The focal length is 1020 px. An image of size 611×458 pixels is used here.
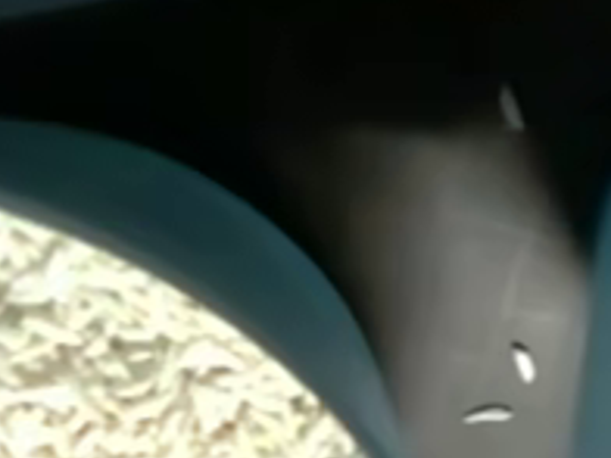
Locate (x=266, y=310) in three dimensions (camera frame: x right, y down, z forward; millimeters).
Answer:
(-4, 9, 120)

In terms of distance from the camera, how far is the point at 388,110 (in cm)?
13.5

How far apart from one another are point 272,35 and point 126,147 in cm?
2.4

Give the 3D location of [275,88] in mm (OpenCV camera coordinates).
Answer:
(-3, -18, 136)

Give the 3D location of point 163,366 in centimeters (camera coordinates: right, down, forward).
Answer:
(-1.7, 1.7, 13.8)

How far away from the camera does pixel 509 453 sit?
15.4 cm

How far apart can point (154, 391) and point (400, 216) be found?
3.9cm

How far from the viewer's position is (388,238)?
142mm

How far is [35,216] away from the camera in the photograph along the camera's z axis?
11.8 cm

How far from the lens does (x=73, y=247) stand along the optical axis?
5.22 inches

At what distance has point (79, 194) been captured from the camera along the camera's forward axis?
0.12 meters

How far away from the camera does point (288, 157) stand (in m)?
0.14

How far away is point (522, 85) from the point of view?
0.13m

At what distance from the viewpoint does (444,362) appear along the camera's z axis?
0.490 ft
